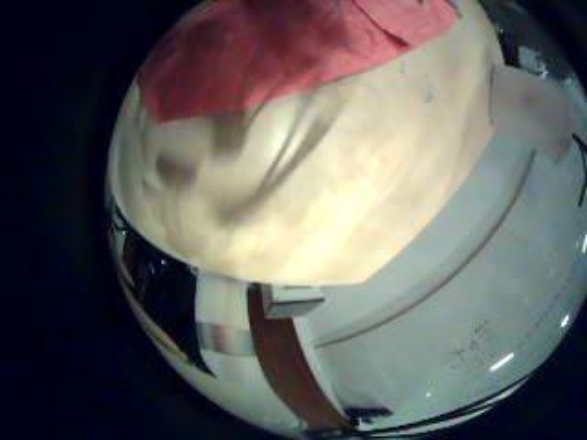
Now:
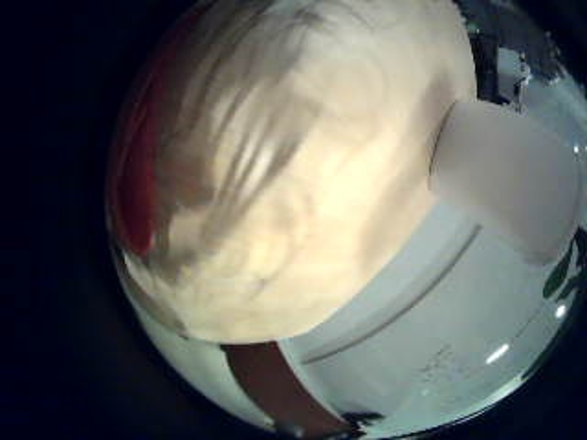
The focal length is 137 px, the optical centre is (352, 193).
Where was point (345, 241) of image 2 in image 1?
[461, 107]
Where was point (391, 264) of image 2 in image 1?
[433, 233]
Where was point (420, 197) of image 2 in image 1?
[485, 117]
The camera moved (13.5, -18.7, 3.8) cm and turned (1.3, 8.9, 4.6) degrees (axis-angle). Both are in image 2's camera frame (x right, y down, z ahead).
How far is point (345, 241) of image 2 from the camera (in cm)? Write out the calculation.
Same point in image 1: (461, 107)
Lens distortion: too large to triangulate
Depth: about 13.6 cm
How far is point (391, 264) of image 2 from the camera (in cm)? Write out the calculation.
Same point in image 1: (433, 233)
Lens distortion: too large to triangulate
Depth: about 68.3 cm
